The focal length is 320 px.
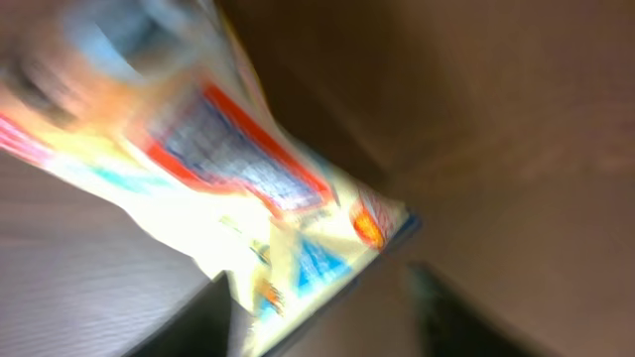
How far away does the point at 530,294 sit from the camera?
12.51 inches

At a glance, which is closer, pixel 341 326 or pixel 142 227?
pixel 142 227

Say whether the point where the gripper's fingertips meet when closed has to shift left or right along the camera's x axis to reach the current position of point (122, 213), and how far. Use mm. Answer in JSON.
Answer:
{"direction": "left", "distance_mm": 108}

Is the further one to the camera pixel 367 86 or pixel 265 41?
pixel 367 86

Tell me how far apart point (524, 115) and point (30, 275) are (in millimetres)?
371

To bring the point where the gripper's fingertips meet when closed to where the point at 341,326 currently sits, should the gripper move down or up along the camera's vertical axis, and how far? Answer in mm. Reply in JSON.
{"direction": "down", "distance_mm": 79}

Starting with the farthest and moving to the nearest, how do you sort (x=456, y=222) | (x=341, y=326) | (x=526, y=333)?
1. (x=526, y=333)
2. (x=456, y=222)
3. (x=341, y=326)

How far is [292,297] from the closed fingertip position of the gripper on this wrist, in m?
0.088

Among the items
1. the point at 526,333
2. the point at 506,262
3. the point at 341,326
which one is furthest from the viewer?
the point at 526,333

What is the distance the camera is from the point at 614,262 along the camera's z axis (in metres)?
0.362

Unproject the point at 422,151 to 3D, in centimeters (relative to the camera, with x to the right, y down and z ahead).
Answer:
(8.3, -2.0, 25.0)

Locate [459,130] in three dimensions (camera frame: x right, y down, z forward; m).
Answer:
(0.118, -0.038, 0.260)

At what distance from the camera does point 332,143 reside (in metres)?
0.222

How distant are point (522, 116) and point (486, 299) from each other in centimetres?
17.0

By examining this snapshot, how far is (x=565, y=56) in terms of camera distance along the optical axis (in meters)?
0.293

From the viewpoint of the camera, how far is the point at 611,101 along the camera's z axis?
32.3 cm

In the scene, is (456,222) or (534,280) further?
(534,280)

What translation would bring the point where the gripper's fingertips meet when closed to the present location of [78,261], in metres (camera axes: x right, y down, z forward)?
(-0.130, 0.012, 0.081)

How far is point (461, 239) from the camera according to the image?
0.276 metres

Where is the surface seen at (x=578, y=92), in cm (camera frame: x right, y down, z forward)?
(25.3, -8.1, 30.5)

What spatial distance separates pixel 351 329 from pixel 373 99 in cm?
17.4

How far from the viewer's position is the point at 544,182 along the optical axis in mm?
302

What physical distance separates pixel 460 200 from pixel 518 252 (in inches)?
3.68

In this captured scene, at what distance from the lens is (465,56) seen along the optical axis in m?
0.254

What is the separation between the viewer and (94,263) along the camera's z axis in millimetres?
179

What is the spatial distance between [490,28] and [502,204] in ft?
0.495

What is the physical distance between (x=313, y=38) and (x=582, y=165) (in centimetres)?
30.2
